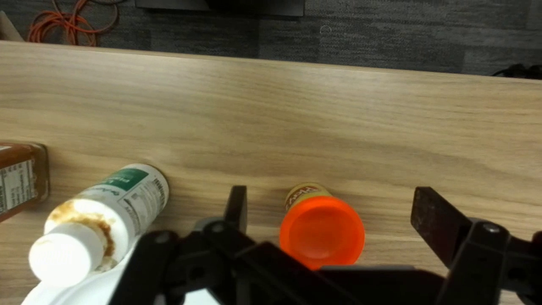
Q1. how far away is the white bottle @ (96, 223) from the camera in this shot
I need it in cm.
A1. 15.2 centimeters

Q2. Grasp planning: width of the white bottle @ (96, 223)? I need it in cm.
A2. 4.0 centimeters

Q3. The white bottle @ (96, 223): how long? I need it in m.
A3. 0.095 meters

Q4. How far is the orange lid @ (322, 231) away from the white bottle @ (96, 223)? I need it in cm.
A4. 12.1 centimeters

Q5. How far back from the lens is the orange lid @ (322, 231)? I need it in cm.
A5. 18.5 centimeters

